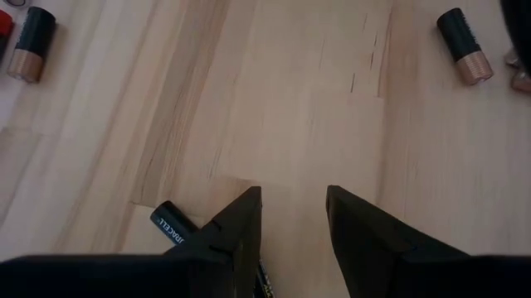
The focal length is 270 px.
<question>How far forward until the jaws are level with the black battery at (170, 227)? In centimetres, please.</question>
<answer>1.9 cm.</answer>
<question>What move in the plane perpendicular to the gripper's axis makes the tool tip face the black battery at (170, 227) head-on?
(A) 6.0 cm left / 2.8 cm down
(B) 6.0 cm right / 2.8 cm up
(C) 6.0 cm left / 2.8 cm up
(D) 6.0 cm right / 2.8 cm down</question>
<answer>(A)</answer>
